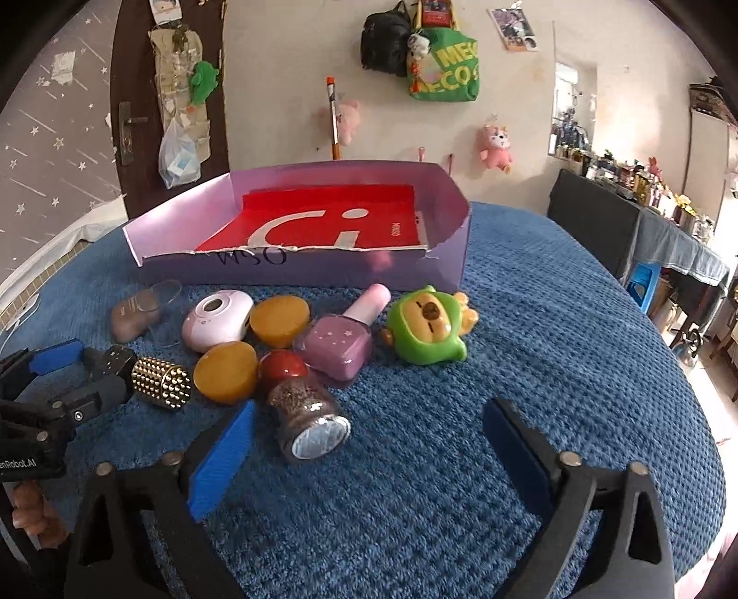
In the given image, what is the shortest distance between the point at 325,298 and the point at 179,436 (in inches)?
5.33

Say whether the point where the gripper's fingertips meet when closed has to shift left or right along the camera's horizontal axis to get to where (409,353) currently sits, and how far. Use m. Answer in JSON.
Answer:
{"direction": "right", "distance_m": 0.020}

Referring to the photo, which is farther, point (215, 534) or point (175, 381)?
point (175, 381)

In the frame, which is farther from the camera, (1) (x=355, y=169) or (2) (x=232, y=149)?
(2) (x=232, y=149)

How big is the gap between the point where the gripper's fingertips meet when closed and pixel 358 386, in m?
0.017

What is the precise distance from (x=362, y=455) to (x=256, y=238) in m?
0.277

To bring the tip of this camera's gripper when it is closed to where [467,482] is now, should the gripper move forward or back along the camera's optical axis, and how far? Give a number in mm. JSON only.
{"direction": "back", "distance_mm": 28}

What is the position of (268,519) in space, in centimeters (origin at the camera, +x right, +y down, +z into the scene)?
(-4.1, 8.1, 8.8)

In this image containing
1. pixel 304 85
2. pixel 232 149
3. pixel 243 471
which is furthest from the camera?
pixel 232 149

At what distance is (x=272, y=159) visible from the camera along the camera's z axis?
4.246 feet

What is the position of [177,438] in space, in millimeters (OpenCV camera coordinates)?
(-100, 62, 113)

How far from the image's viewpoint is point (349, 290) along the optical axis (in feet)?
0.690

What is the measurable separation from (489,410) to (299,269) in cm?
15.8

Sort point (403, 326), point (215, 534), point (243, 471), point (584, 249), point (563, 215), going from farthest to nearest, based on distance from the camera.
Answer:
point (563, 215) > point (584, 249) > point (403, 326) > point (243, 471) > point (215, 534)

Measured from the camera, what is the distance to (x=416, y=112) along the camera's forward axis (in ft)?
3.548

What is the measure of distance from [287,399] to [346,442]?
0.034 m

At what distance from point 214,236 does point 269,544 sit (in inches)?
13.79

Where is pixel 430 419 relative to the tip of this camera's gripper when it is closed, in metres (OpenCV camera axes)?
(0.028, 0.011, -0.002)

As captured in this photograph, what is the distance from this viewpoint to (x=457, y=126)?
1101 millimetres

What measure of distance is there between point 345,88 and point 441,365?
4.729 ft

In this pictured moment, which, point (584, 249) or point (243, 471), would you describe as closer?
point (243, 471)

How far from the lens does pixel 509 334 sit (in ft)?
0.562

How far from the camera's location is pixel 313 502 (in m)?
0.097

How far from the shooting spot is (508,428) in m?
0.085

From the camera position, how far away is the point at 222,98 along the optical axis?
40.13 inches

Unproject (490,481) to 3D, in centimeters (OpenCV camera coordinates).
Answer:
(5.2, 7.0, 10.1)

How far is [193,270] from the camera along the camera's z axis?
0.208 meters
